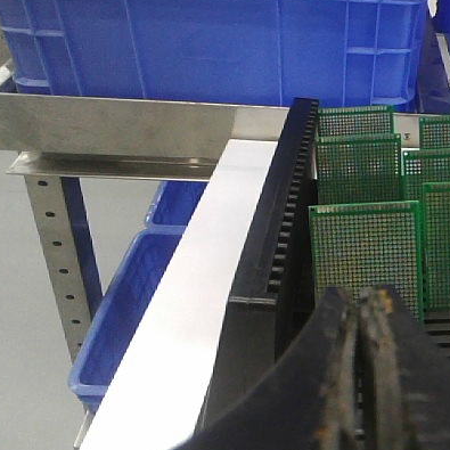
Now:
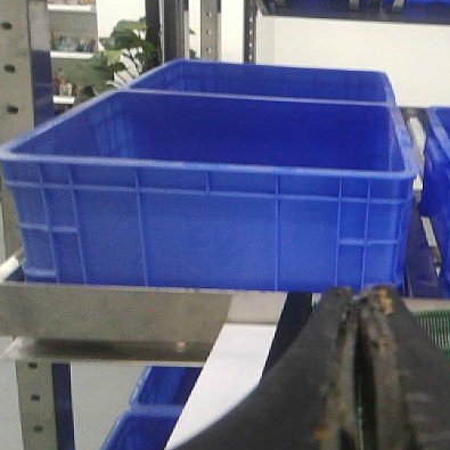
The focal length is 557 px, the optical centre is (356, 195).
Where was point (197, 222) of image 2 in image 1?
[192, 27]
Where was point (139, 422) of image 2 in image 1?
[155, 239]
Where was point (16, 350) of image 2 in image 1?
[22, 165]
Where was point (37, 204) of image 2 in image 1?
[15, 4]
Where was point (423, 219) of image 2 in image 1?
[437, 35]
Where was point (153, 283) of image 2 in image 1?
[151, 94]
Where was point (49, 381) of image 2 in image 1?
[61, 198]
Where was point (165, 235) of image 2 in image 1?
[159, 41]
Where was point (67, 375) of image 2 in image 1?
[79, 193]
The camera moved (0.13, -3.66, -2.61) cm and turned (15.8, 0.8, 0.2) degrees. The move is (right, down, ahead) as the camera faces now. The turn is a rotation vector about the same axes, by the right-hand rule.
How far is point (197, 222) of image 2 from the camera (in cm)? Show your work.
Same point in image 1: (192, 27)
Lens distortion: small
Corrected for the turn = (192, 27) rotated by (-15.8, -0.8, -0.2) degrees = (190, 186)
Disparity in y = 186 − 222 = -36 px
Pixels from centre = 186 − 195 = -9 px
Depth = (focal length × move down − pixels from centre × move ahead) / disparity = (557 × (-3.66) − (-9) × (-2.61)) / (-36) = (-2038.62 − 23.49) / (-36) = -2062.11 / (-36) = 57.3 cm
